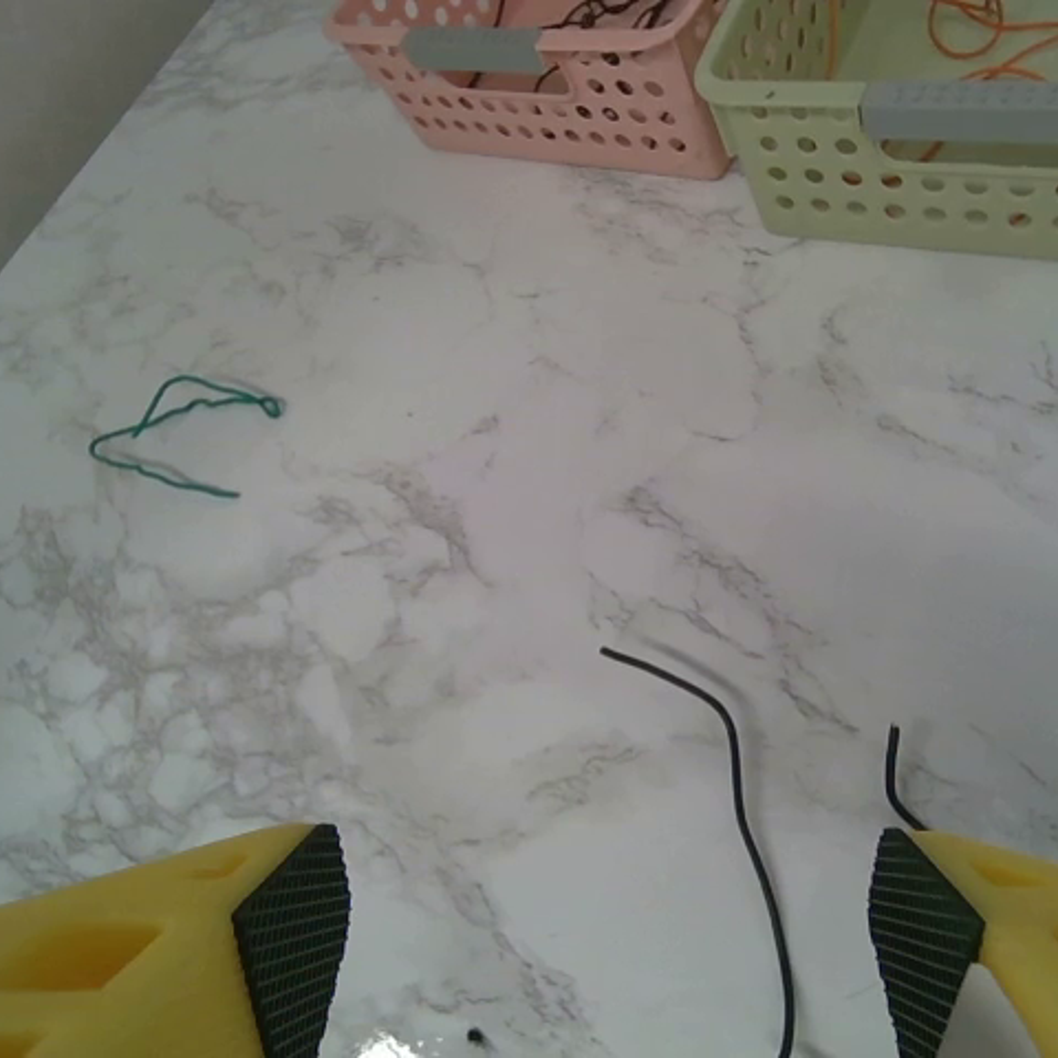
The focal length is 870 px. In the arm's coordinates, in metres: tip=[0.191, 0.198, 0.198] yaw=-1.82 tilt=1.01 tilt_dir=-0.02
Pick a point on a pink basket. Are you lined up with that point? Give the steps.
Pink basket: at (616, 104)
Going straight down, the gripper lands at: (837, 962)
Gap right in the image ≈ -0.043 m
Gap up in the image ≈ 0.333 m
Image right, in the arm's axes = (cos(yaw), sin(yaw)) = (cos(-1.82), sin(-1.82)) = (-0.247, -0.969)
Image up, in the arm's axes = (-sin(yaw), cos(yaw)) = (0.969, -0.247)
Move = gap right × image right + gap up × image up = -0.043 × (-0.247, -0.969) + 0.333 × (0.969, -0.247) = (0.333, -0.041) m
Target = tip + move = (0.191, 0.198) + (0.333, -0.041) = (0.524, 0.157) m
Distance to move = √(0.333² + (-0.041)²) = 0.336 m
Lined up (within 0.02 m)? 0.336 ≥ 0.02, so no
